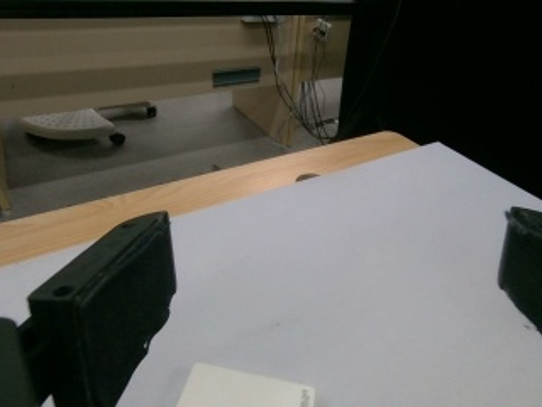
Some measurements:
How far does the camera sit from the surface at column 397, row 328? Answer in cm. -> 31.1 centimeters
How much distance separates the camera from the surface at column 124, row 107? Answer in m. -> 2.062 meters
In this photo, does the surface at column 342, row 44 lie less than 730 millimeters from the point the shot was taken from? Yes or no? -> no
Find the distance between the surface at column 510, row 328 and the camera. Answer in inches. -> 12.4 inches
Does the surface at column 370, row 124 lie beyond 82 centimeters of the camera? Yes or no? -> yes
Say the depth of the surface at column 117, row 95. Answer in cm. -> 135.7 centimeters
